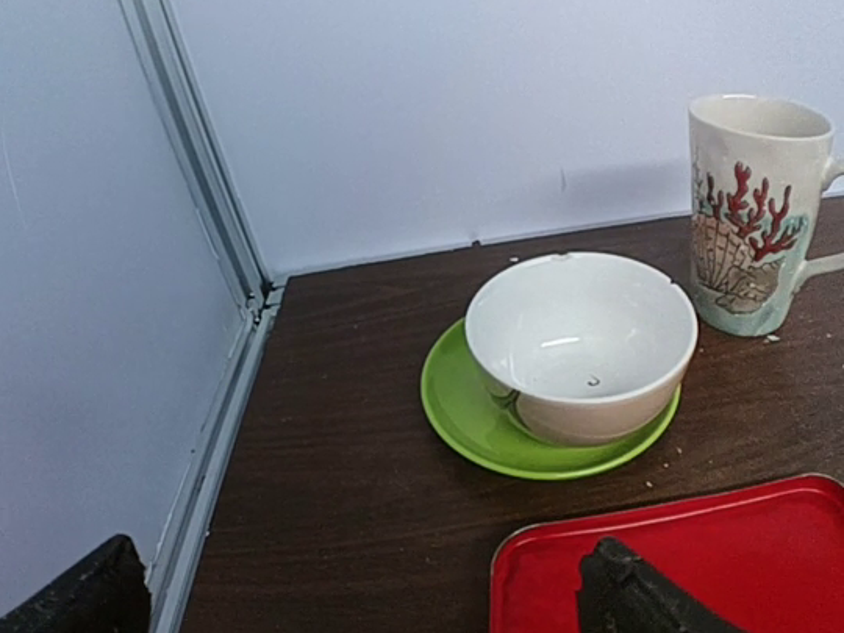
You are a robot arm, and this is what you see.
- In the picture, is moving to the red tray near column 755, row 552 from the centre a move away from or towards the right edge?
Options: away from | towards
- towards
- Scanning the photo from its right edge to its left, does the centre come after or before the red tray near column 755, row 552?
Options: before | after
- after
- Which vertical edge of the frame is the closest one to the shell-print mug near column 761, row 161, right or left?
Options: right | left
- right
